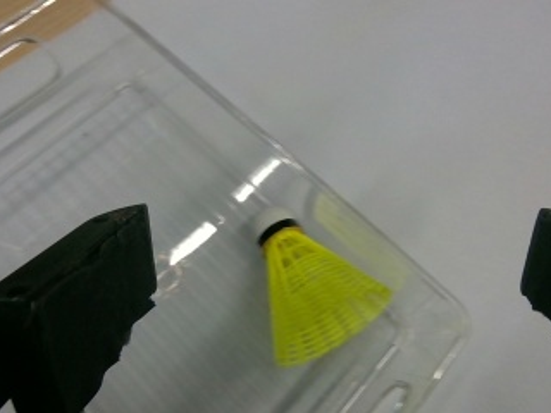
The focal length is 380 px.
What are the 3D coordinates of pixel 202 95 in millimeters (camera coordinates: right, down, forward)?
(-51, -79, 269)

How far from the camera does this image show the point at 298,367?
20.6 cm

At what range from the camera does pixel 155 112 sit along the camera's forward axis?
0.872ft

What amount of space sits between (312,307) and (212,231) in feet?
0.275

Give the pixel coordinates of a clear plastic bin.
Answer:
[43, 78]

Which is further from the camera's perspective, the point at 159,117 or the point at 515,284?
the point at 159,117

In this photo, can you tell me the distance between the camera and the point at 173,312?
0.221 metres

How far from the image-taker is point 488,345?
205 millimetres

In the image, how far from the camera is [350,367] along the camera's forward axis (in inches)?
8.07

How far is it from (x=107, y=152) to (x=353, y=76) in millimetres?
179

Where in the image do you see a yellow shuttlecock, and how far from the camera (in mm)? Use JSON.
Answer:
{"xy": [317, 298], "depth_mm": 185}

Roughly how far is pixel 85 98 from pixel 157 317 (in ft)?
0.535

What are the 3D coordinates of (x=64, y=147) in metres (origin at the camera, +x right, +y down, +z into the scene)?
(-0.141, -0.040, 0.260)

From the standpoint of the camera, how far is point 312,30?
286 mm

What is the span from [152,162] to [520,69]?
10.89 inches

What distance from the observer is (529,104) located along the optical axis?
0.844 ft

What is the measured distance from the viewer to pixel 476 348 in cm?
20.5

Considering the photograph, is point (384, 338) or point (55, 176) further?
point (55, 176)

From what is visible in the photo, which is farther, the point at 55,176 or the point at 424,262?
the point at 55,176
